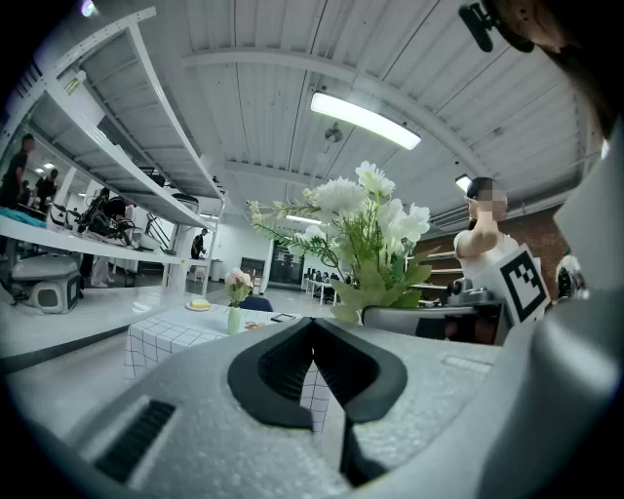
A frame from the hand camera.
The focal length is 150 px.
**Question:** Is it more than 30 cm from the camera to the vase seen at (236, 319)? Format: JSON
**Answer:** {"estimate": true}

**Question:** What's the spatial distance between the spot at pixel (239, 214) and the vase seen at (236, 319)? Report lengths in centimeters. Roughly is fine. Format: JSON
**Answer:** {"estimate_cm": 500}

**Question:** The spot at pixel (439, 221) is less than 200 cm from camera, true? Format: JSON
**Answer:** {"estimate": false}

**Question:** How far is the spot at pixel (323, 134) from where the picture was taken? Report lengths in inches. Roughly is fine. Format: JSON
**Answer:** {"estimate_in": 68}

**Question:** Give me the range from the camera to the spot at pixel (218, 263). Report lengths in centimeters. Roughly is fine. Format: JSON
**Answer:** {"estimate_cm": 453}

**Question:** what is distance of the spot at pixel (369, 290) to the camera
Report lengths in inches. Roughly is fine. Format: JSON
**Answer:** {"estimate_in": 6}

